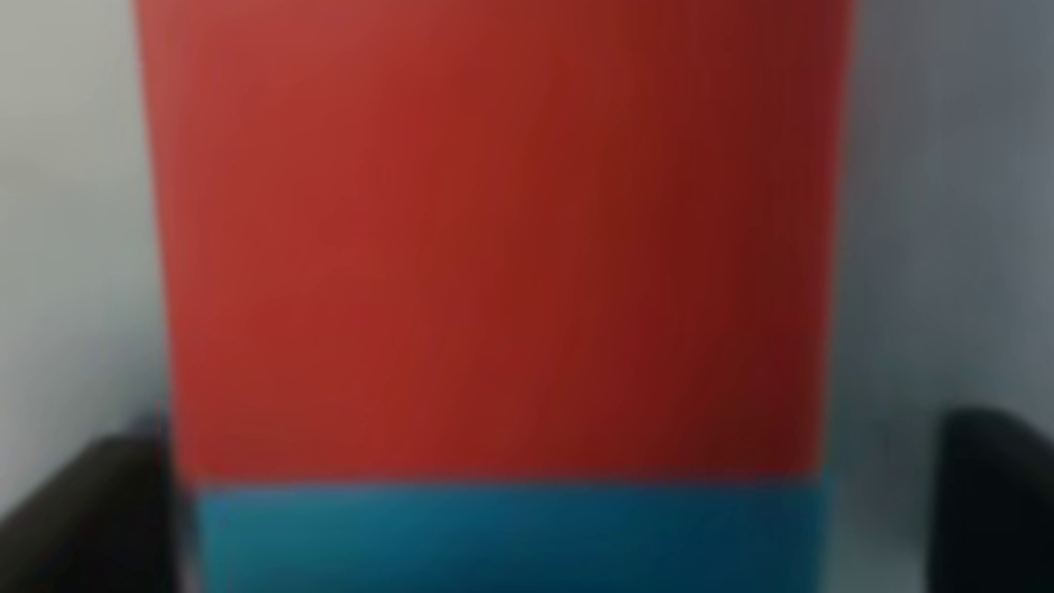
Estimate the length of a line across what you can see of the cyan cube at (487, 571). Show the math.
Physical size ≈ 4.5 cm
Edges: (203, 571), (817, 571)
Size in pixels = 817 - 203 = 614 px
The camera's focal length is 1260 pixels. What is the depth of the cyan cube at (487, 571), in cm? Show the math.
Distance = focal length × physical size / size in pixels = 1260 × 4.5 / 614 = 9.2 cm
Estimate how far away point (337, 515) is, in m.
0.091
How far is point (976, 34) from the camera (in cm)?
11.0
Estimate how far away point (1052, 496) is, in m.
0.098
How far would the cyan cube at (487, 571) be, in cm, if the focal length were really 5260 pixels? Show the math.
Distance = focal length × physical size / size in pixels = 5260 × 4.5 / 614 = 38.6 cm
